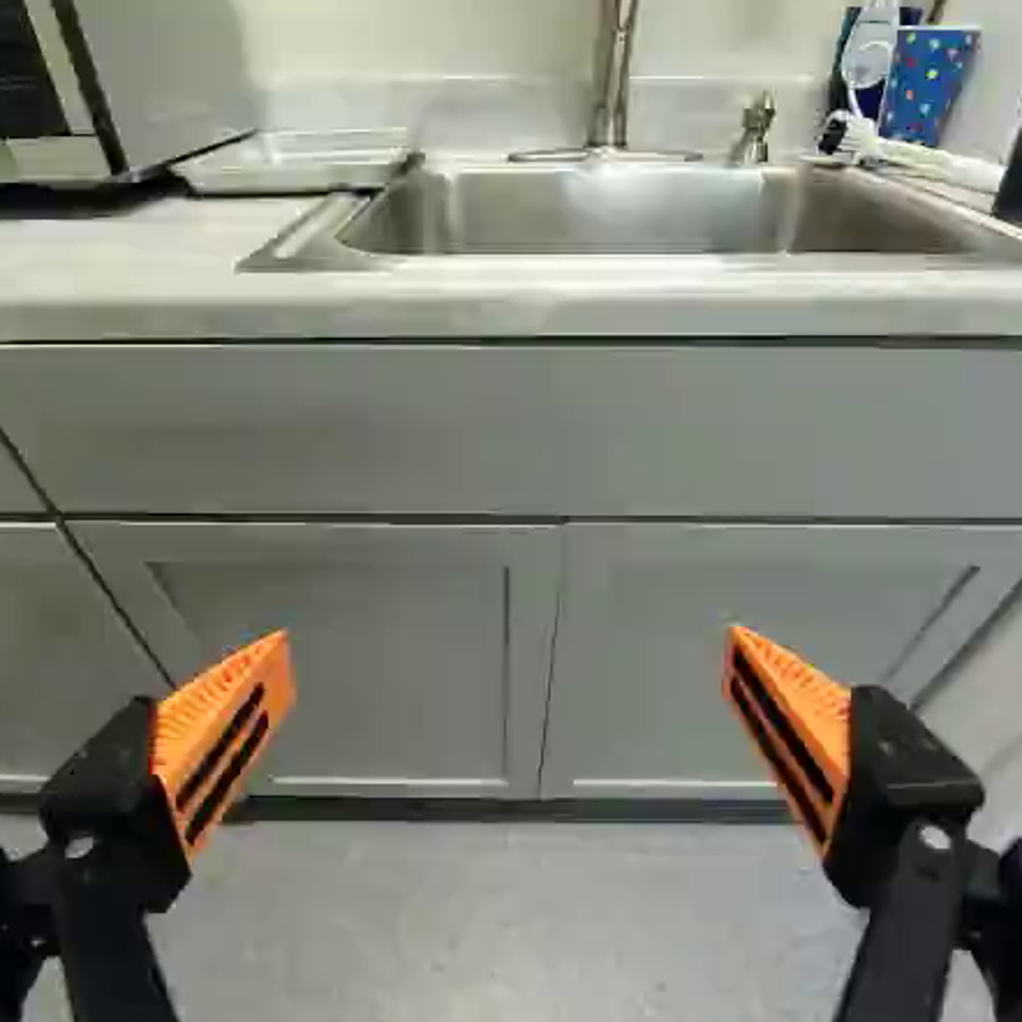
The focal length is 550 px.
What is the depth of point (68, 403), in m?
0.402
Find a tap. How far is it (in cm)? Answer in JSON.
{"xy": [613, 47], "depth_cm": 64.4}
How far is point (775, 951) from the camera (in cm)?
74.7
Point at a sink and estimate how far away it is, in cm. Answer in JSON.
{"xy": [667, 218], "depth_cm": 74.0}
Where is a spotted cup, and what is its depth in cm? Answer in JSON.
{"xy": [926, 82], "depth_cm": 62.7}
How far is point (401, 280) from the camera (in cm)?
37.3
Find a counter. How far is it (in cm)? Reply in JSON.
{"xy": [91, 267], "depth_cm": 39.7}
